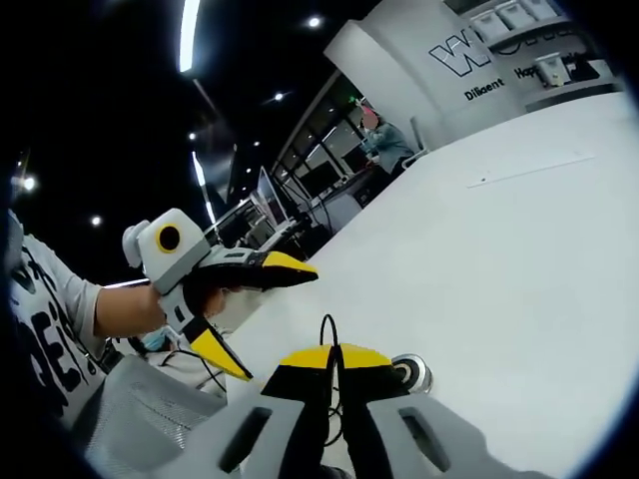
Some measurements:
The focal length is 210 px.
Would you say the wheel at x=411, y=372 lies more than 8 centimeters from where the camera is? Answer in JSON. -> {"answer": true}
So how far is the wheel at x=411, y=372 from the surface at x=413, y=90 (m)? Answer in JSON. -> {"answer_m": 2.465}
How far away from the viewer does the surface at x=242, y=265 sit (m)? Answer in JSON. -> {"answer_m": 0.184}
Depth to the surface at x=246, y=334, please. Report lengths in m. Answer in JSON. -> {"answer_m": 0.450}
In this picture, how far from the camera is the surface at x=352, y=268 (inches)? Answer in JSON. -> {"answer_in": 15.7}
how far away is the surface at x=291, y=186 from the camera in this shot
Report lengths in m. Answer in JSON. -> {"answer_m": 5.001}
